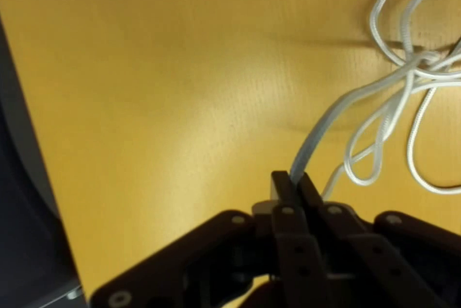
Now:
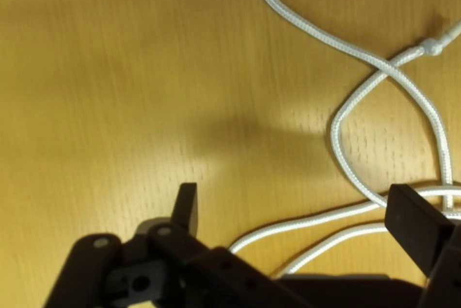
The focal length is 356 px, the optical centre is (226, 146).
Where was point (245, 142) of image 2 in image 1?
[286, 23]
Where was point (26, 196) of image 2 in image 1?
[151, 69]
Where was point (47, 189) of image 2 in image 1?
[163, 63]
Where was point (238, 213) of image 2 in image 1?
[283, 74]
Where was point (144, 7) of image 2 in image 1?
out of view
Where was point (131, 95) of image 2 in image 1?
out of view
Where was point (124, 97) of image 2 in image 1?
out of view
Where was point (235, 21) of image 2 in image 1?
out of view
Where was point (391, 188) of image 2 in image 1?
on the gripper
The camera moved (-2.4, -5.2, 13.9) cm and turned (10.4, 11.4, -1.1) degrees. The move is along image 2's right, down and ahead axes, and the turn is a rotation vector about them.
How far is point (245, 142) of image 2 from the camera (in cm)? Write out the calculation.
Match in image 1: (286, 23)
Lens distortion: small
With the camera's turn undone = (286, 23) rotated by (-10.4, -11.4, 1.1) degrees = (215, 94)
Disparity in y = 94 - 142 = -48 px
Pixels from centre = 94 - 146 = -52 px
Depth = (focal length × move down - pixels from centre × move ahead) / disparity = (356 × (-5.2) - (-52) × 13.9) / (-48) = (-1851.2 - (-722.8)) / (-48) = -1128.4 / (-48) = 23.5 cm
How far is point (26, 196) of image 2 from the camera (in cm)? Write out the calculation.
Match in image 1: (151, 69)
Lens distortion: small
With the camera's turn undone = (151, 69) rotated by (-10.4, -11.4, 1.1) degrees = (76, 130)
Disparity in y = 130 - 196 = -66 px
Pixels from centre = 130 - 146 = -16 px
Depth = (focal length × move down - pixels from centre × move ahead) / disparity = (356 × (-5.2) - (-16) × 13.9) / (-66) = (-1851.2 - (-222.4)) / (-66) = -1628.8 / (-66) = 24.7 cm
